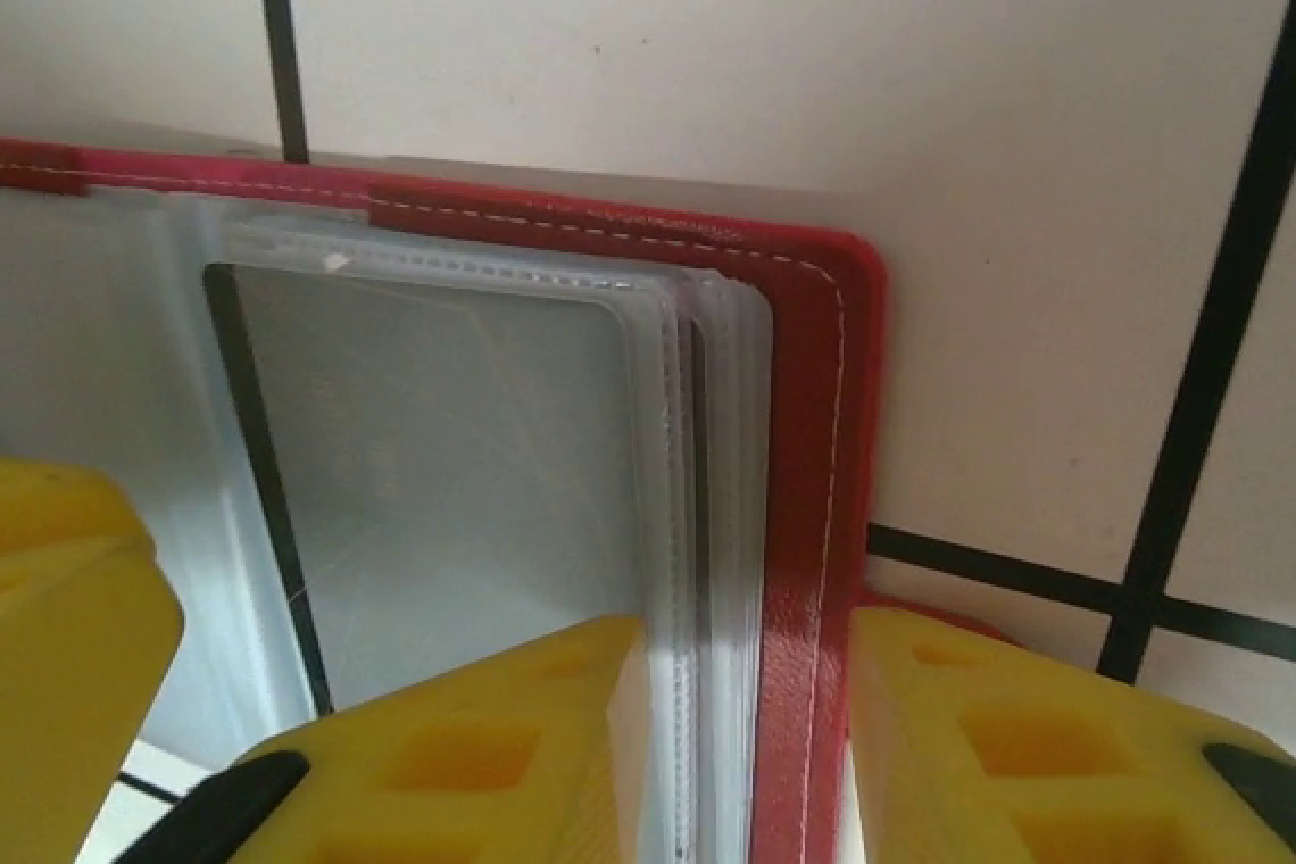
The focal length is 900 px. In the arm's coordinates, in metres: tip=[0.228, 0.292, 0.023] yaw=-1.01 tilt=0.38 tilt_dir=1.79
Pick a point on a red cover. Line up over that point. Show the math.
Red cover: at (821, 278)
Spot straight below the gripper: (774, 608)
Offset right in the picture ≈ 0.005 m
Offset up in the picture ≈ 0.038 m
Picture right, in the arm's axes = (cos(yaw), sin(yaw)) = (cos(-1.01), sin(-1.01)) = (0.532, -0.847)
Picture up, in the arm's axes = (-sin(yaw), cos(yaw)) = (0.847, 0.532)
Move = offset right × picture right + offset up × picture up = 0.005 × (0.532, -0.847) + 0.038 × (0.847, 0.532) = (0.035, 0.016) m
Target = tip + move = (0.228, 0.292) + (0.035, 0.016) = (0.263, 0.308) m
Distance to move = √(0.035² + 0.016²) = 0.038 m
Lined up already (within 0.02 m)? 0.038 ≥ 0.02, so no
